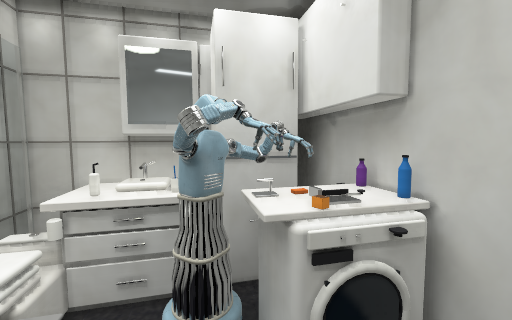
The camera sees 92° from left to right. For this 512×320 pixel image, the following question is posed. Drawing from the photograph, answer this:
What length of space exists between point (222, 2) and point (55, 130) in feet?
6.317

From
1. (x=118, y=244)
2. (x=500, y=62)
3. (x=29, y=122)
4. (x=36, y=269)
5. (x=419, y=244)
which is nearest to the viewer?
(x=500, y=62)

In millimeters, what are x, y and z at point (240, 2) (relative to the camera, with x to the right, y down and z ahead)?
(-142, -1438, 2249)

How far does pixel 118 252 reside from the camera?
1782 mm

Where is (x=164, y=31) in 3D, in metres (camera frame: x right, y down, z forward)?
(-0.897, -1.259, 2.414)

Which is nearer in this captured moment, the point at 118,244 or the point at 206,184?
the point at 206,184

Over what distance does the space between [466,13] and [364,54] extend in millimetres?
436

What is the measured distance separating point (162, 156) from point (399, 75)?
6.953 feet

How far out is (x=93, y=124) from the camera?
2326mm

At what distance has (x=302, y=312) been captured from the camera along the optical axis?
39.49 inches

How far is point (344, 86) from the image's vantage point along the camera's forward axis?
1555 mm

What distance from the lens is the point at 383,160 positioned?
1.517 meters

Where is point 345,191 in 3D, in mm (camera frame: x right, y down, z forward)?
(460, 162, 1265)

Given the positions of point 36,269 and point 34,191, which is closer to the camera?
point 36,269

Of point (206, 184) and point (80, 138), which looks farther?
point (80, 138)

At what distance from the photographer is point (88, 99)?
230.2 cm

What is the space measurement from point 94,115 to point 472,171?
2.790m

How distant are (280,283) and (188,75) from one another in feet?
6.515

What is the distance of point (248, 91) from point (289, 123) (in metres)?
0.441

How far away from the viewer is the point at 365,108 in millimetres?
1666

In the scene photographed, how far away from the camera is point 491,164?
962 millimetres

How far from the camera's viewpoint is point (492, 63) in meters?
0.951

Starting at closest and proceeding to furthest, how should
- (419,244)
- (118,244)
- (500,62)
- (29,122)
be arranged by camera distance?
(500,62), (419,244), (118,244), (29,122)
